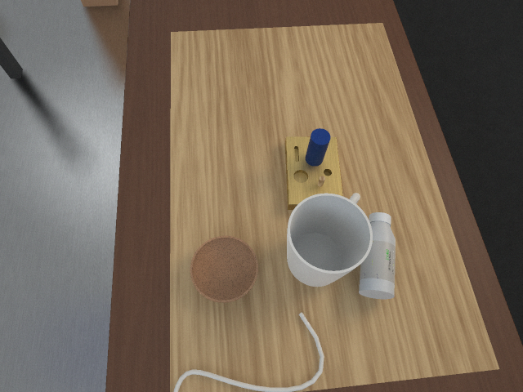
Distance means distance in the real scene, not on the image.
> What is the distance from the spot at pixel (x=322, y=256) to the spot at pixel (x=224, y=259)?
5.4 inches
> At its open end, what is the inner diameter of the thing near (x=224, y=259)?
3.3 inches
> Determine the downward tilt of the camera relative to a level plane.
64 degrees
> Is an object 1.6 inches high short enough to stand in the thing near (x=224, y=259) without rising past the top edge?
no
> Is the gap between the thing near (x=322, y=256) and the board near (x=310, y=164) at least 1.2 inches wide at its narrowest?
no
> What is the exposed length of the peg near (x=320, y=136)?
2.3 inches
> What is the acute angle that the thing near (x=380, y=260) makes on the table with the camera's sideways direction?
80 degrees
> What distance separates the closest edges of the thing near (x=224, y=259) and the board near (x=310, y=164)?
3.4 inches
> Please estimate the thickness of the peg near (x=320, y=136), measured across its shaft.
1.1 inches
